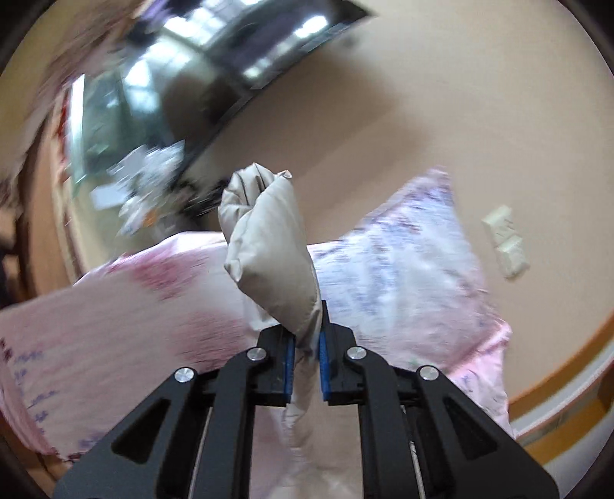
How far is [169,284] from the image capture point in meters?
0.229

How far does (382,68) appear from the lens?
0.466 metres

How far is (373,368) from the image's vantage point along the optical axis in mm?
70

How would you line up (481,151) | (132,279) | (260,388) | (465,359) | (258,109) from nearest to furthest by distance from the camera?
(260,388), (132,279), (481,151), (465,359), (258,109)

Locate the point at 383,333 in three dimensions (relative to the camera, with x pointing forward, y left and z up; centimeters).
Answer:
(44.2, -15.6, -17.1)

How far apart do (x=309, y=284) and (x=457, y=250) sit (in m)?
0.468

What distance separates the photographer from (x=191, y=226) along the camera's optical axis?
654 mm

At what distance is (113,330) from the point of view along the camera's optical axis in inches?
5.91

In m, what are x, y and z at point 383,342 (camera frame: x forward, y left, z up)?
(0.442, -0.157, -0.190)

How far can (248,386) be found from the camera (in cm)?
6.4

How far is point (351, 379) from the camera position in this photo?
0.071 metres

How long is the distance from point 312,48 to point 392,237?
1.530 ft

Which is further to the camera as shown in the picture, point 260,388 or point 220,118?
point 220,118

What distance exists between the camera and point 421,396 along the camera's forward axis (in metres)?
0.058

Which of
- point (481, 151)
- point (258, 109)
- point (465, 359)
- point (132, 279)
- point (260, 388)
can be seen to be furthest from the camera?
point (258, 109)

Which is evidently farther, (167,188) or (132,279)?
(167,188)

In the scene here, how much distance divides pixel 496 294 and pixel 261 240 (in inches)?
26.32

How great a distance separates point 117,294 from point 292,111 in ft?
1.948

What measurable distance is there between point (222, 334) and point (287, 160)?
48.8 centimetres

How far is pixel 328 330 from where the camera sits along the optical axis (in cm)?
9.5

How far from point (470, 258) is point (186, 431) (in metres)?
0.554

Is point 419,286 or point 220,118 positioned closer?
point 419,286

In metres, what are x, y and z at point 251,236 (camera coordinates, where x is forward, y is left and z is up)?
(0.085, 0.020, 0.005)
